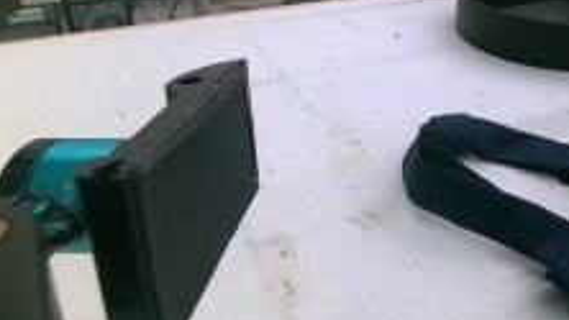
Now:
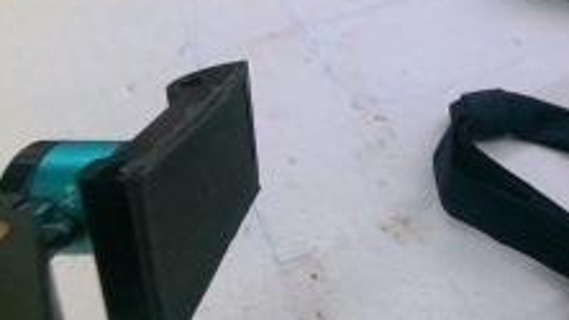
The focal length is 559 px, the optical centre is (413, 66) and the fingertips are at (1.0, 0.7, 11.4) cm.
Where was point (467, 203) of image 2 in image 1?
[432, 192]
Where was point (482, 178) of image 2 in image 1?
[445, 165]
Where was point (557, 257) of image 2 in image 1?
[514, 235]
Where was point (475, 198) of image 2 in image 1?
[439, 186]
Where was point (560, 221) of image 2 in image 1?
[517, 205]
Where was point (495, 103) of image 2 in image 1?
[461, 125]
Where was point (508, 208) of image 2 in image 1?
[471, 193]
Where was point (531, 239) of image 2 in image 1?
[491, 221]
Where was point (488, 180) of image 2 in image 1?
[451, 168]
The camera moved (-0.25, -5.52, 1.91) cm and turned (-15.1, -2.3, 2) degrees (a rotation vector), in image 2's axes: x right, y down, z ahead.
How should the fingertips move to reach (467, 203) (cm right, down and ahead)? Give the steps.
Match in image 1: (432, 192)
Lens distortion: small
Without the rotation = (432, 192) rotated by (15.1, 2.3, -2) degrees = (456, 42)
Disparity in y = 42 - 203 = -161 px
Pixels from centre = 42 - 66 = -24 px
Depth = (focal length * move down - pixels from centre * move ahead) / disparity = (559 * (-5.52) - (-24) * 1.91) / (-161) = (-3085.68 - (-45.84)) / (-161) = -3039.84 / (-161) = 18.9 cm
Right of the camera = (x - centre x) * depth / focal length = (467 - 413) * 18.9 / 559 = 1.8 cm
Down from the camera = (y - centre y) * depth / focal length = (203 - 66) * 18.9 / 559 = 4.6 cm
From the fingertips = (right, down, depth) - fingertips = (1.8, 4.6, 18.9) - (1.0, 0.7, 11.4) = (0.8, 3.9, 7.5) cm
Between the fingers? no
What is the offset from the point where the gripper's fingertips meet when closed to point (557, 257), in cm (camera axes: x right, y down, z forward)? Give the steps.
Match in image 1: (514, 235)
Lens distortion: small
Without the rotation = (514, 235) rotated by (15.1, 2.3, -2) degrees = (536, 80)
Disparity in y = 80 - 257 = -177 px
Pixels from centre = 80 - 66 = 14 px
Depth = (focal length * move down - pixels from centre * move ahead) / disparity = (559 * (-5.52) - 14 * 1.91) / (-177) = (-3085.68 - 26.74) / (-177) = -3112.42 / (-177) = 17.6 cm
Right of the camera = (x - centre x) * depth / focal length = (557 - 413) * 17.6 / 559 = 4.5 cm
Down from the camera = (y - centre y) * depth / focal length = (257 - 66) * 17.6 / 559 = 6.0 cm
From the fingertips = (right, down, depth) - fingertips = (4.5, 6.0, 17.6) - (1.0, 0.7, 11.4) = (3.5, 5.3, 6.2) cm
Between the fingers? no
